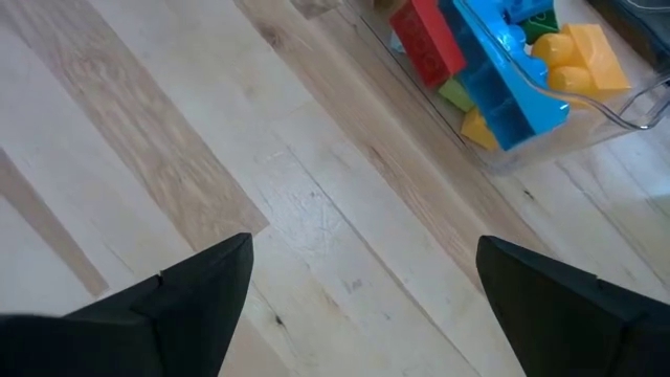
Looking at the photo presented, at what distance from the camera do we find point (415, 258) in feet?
0.801

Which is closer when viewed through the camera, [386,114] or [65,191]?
[65,191]

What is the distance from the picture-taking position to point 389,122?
0.904ft

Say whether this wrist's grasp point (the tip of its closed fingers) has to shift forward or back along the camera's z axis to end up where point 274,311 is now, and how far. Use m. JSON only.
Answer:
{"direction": "forward", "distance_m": 0.096}

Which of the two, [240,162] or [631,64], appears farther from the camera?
[631,64]

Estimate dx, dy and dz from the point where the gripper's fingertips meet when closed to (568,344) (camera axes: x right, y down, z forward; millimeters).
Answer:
(39, 14, -38)

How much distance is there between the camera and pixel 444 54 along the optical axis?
0.256 m

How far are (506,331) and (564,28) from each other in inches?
11.50

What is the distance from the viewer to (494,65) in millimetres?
247

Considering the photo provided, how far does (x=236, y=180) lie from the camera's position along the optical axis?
224mm

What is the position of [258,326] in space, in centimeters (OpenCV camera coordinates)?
(-4.5, 8.0, 20.0)

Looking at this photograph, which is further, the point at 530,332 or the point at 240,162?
the point at 240,162

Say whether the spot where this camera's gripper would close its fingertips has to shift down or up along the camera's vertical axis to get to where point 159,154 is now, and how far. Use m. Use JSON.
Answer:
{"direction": "up", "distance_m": 0.041}

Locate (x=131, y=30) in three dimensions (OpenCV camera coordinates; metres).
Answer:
(-0.141, -0.110, 0.235)

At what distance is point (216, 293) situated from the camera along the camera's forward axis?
3.18 inches

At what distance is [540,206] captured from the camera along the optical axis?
0.296m

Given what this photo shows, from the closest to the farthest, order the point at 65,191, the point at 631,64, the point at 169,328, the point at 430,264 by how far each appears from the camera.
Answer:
the point at 169,328, the point at 65,191, the point at 430,264, the point at 631,64

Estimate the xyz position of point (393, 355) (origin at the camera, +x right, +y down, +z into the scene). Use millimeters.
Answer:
(38, 106, 218)

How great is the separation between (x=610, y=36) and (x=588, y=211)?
0.258 meters

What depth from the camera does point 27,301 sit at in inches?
6.78

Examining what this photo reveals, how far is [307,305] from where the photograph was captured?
21.2 cm

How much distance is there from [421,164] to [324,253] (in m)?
0.108

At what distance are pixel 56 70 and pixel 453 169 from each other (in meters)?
0.287

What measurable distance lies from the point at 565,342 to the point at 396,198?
0.185 m

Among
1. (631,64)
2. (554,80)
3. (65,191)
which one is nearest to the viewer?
(65,191)

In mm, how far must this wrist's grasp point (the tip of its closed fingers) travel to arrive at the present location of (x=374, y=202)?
141
